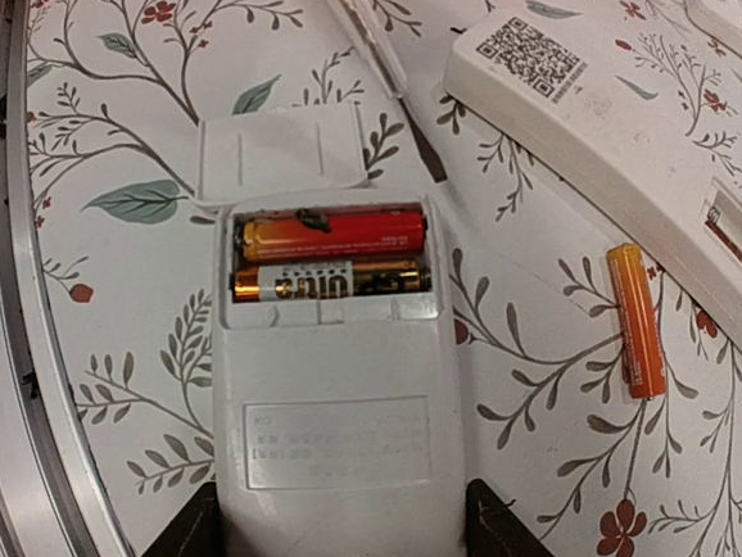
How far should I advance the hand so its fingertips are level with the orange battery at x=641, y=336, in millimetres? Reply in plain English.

To be level with the orange battery at x=641, y=336, the gripper must still advance 19 mm.

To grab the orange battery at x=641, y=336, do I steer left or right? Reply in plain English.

To center on the orange battery at x=641, y=336, the arm must translate right.

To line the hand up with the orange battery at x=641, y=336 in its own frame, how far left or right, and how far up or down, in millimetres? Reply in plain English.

The alignment correction needed for the orange battery at x=641, y=336 in the tool frame is 80 mm right and 32 mm up.

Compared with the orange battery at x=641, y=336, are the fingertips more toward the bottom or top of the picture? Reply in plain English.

The fingertips are closer to the bottom edge than the orange battery at x=641, y=336.

